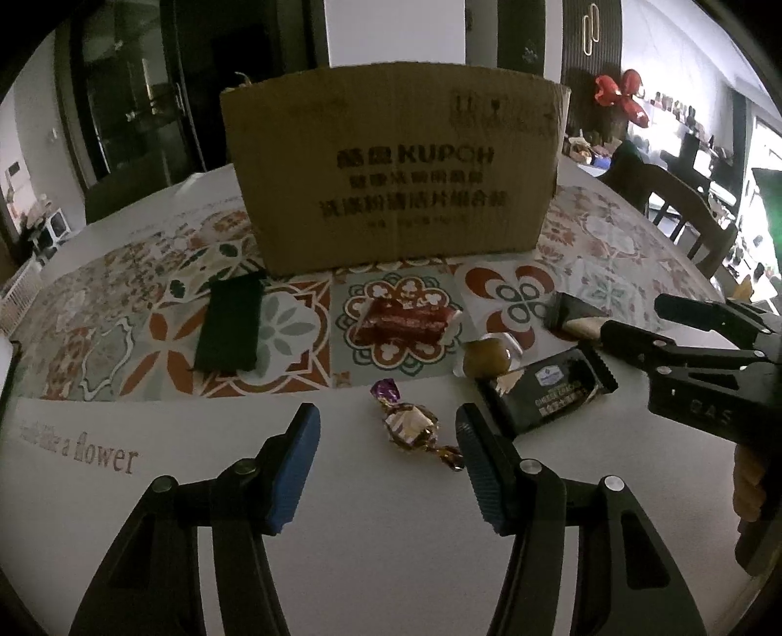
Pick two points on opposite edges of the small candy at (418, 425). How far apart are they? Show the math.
True size ≈ 2.1 cm
Edges: (401, 447), (430, 411)
Apparent size = sqrt((430 - 401)^2 + (447 - 411)^2) = 46 px
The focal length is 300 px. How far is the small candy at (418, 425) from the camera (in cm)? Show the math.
Depth = focal length * true size / apparent size = 300 * 2.1 / 46 = 13.7 cm
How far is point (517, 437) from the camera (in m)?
0.136
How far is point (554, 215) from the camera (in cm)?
29.1
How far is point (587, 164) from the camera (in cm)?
156.6
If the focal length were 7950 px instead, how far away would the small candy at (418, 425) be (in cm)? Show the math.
Depth = focal length * true size / apparent size = 7950 * 2.1 / 46 = 362.9 cm
